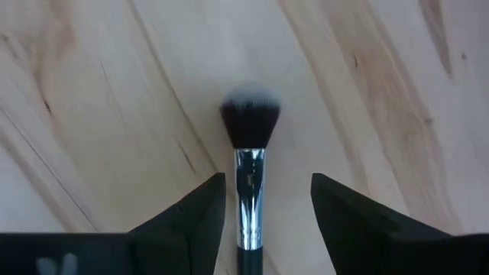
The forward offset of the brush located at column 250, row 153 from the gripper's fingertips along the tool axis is 0.7 centimeters.
